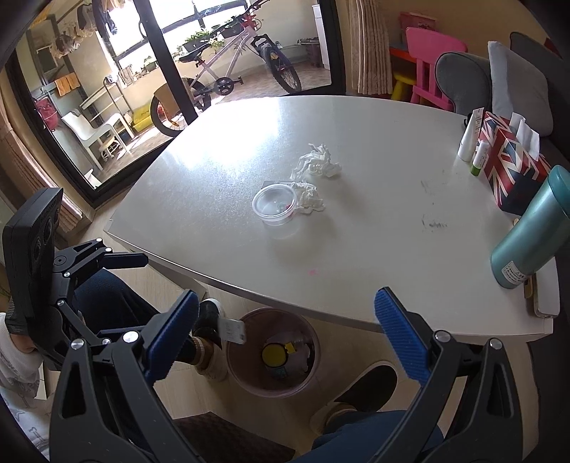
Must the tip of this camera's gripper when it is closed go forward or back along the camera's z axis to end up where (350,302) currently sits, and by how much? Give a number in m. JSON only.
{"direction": "forward", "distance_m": 0.086}

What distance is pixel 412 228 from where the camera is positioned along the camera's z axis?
0.247m

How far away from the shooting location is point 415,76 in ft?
3.057

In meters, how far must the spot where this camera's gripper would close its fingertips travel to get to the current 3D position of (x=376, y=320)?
0.127

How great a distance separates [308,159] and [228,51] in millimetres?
1589

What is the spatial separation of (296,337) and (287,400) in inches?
8.18

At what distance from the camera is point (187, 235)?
318 mm

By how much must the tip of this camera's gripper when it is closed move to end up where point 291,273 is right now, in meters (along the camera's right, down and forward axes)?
(0.006, 0.013, 0.120)

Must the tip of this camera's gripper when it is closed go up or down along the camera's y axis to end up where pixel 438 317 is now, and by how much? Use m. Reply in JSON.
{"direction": "down", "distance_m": 0.056}

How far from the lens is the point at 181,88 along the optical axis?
104.1 centimetres

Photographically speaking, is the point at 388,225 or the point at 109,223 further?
the point at 109,223

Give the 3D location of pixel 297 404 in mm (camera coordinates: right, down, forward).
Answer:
(34, 505, 491)

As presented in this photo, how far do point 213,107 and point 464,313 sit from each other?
0.837m

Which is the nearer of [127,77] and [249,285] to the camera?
[249,285]

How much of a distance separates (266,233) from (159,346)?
0.749 ft

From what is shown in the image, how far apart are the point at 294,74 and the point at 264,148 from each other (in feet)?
5.539

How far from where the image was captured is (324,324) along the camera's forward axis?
2.034 feet

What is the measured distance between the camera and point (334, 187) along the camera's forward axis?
1.020 feet

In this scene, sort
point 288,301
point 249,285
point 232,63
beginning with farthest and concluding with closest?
point 232,63, point 249,285, point 288,301

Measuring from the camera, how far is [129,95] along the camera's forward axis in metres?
1.955

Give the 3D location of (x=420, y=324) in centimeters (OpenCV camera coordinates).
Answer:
(5.7, 4.0, 7.4)

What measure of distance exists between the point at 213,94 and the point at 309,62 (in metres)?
1.496

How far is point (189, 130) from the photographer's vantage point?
571mm

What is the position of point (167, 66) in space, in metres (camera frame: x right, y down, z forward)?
(-0.710, -0.990, 0.891)

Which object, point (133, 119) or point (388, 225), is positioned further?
point (133, 119)

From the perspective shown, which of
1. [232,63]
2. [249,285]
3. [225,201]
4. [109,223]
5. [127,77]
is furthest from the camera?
[127,77]

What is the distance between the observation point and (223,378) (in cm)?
56.2
